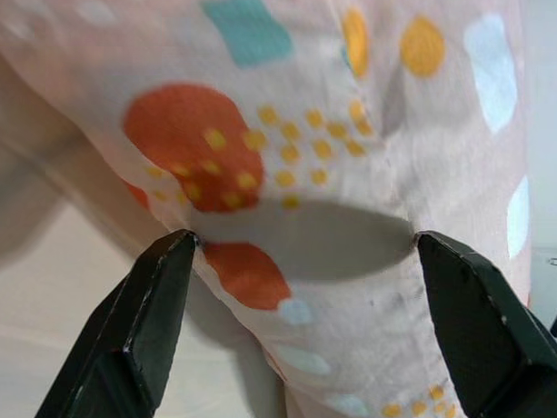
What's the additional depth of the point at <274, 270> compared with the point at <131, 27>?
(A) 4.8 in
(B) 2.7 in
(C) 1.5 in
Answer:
C
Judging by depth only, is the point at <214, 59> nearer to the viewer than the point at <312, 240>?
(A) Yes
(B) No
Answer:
A
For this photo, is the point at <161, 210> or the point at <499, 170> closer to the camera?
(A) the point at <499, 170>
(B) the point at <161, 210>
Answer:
B
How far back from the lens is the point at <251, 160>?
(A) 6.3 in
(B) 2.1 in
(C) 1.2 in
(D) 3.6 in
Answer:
D
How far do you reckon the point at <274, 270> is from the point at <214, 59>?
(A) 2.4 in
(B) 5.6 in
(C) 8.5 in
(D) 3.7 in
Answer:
A
